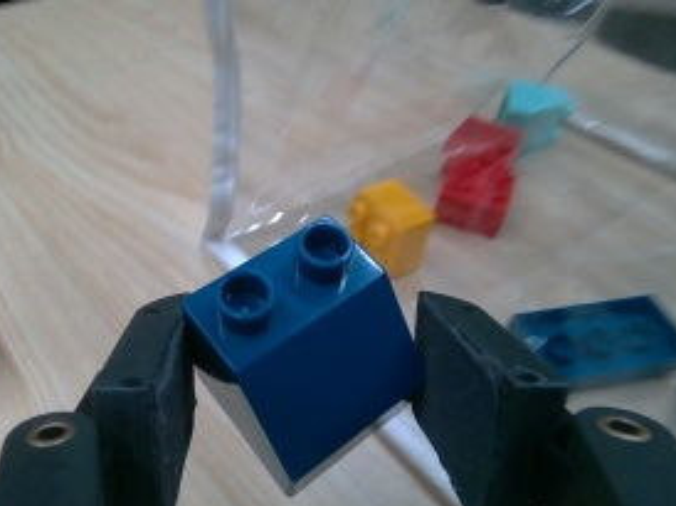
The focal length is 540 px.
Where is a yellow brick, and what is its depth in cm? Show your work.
Location: (391, 223)
Opposite edges: (359, 190), (424, 255)
Size in pixels = √((424 − 359)² + (255 − 190)²) = 92 px
Physical size ≈ 4.0 cm
Depth = focal length × physical size ÷ size in pixels = 540 × 4.0 ÷ 92 = 23.5 cm
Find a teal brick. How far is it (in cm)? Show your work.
Location: (536, 109)
Opposite edges: (516, 79), (553, 141)
Size in pixels = √((553 − 516)² + (141 − 79)²) = 72 px
Physical size ≈ 4.1 cm
Depth = focal length × physical size ÷ size in pixels = 540 × 4.1 ÷ 72 = 30.8 cm
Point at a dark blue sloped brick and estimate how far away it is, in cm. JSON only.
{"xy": [299, 339], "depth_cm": 8.4}
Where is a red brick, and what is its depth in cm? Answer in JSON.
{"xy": [479, 174], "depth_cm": 26.6}
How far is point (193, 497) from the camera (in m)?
0.177
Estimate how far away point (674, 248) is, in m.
0.258
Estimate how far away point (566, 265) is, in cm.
25.0
